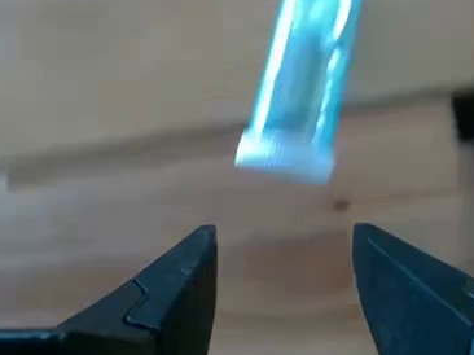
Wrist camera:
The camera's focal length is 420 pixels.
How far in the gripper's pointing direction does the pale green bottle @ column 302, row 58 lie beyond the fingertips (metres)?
0.025 m
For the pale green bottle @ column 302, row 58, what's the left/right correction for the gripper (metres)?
0.003 m right
